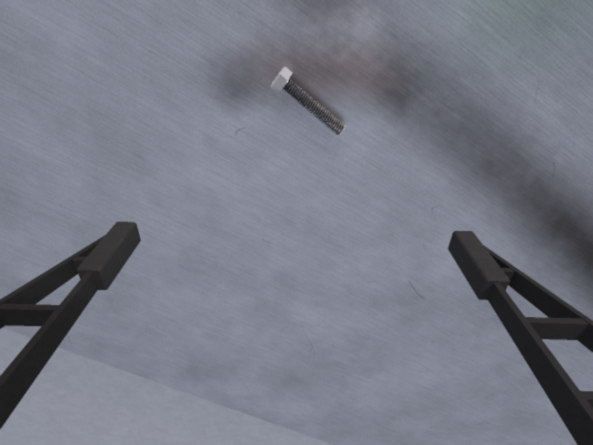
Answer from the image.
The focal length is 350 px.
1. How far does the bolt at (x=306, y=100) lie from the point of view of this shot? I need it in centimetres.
15.1
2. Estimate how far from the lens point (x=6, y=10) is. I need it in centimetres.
14.4
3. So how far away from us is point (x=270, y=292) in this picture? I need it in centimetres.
22.9
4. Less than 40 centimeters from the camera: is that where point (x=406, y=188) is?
Yes
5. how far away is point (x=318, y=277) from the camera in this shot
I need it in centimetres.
21.9
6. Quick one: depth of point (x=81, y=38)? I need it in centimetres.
14.8
